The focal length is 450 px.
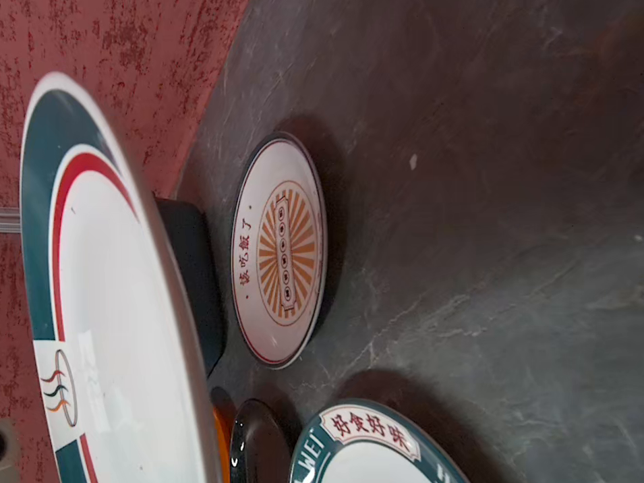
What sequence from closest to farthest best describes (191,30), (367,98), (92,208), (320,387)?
(92,208) < (367,98) < (320,387) < (191,30)

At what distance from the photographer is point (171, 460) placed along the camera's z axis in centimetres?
12.5

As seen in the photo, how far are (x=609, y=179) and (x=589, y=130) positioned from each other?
19 millimetres

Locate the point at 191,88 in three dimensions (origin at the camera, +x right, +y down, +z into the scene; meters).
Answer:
(-0.185, -0.200, 0.625)

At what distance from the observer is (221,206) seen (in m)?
0.541

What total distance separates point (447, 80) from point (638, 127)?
91mm

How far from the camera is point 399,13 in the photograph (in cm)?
28.7

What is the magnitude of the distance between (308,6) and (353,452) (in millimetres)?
310

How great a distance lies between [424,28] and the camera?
26.9 centimetres

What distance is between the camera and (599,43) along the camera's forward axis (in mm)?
196

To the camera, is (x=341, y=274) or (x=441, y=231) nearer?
(x=441, y=231)

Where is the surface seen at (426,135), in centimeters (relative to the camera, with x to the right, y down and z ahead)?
(5.0, -5.1, 26.4)

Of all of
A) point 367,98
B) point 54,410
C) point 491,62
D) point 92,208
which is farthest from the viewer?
point 367,98

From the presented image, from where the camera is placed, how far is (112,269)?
0.470 feet

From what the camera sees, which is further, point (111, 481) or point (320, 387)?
point (320, 387)

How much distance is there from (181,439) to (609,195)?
16.6cm

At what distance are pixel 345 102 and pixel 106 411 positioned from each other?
245 mm

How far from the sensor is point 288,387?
0.385 metres

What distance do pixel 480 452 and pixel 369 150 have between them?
0.170m

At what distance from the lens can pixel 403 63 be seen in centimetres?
28.2

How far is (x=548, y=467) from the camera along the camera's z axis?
0.201 m

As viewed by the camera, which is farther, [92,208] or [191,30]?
[191,30]

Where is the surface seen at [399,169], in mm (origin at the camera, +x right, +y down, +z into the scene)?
(40, -37, 280)
